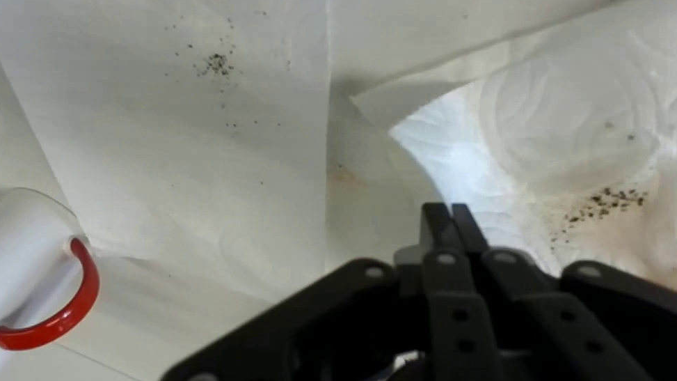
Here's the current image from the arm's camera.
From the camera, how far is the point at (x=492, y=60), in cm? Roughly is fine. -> 18 centimeters.
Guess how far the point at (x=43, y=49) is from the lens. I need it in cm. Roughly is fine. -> 25 centimeters.
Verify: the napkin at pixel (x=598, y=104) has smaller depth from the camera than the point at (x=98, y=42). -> Yes.
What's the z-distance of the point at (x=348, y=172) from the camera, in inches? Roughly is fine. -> 10 inches.
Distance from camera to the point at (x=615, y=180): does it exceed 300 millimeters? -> No.
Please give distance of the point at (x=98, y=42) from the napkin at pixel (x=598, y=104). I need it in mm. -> 219 millimeters.
